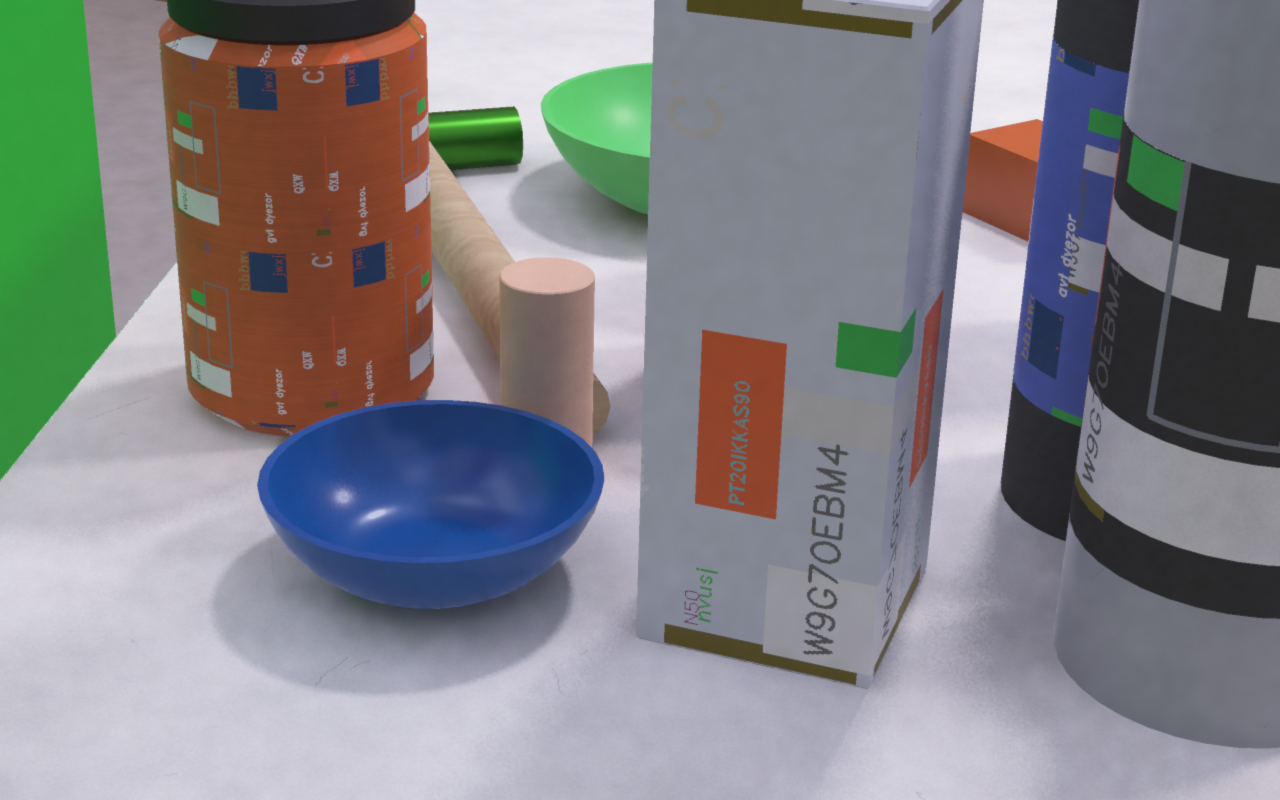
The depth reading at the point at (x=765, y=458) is 527 millimetres.
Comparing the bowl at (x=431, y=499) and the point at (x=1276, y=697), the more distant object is the bowl at (x=431, y=499).
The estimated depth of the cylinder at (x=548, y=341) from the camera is 617 millimetres.
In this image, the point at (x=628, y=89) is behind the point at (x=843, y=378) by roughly 419 millimetres.
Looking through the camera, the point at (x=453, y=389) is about 710 millimetres away.
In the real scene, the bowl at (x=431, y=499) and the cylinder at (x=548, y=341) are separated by 62 millimetres, point to point.
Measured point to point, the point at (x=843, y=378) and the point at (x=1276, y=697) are 141 millimetres apart.
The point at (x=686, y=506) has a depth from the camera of 542 millimetres.
